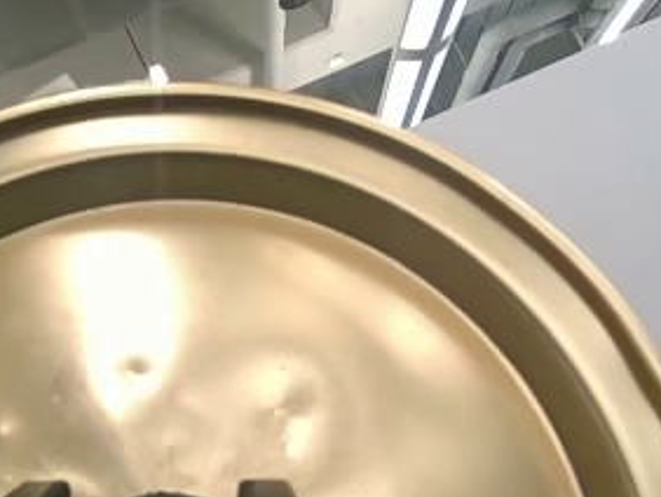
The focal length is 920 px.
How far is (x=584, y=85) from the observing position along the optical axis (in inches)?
16.38

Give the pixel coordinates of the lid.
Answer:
(167, 366)

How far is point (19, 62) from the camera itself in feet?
6.854

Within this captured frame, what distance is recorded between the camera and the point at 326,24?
2.620 m

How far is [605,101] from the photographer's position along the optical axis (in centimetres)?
41.1

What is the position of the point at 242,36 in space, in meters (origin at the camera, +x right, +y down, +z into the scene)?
(-0.240, -0.571, 2.482)

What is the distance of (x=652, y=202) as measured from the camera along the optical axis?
38.4 centimetres

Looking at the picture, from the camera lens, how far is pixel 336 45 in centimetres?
274.1

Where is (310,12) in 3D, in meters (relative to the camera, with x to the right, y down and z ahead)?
(-0.059, -0.647, 2.548)

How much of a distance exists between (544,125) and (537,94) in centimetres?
1.8

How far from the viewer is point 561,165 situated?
395 mm

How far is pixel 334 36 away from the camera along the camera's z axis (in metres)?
2.686
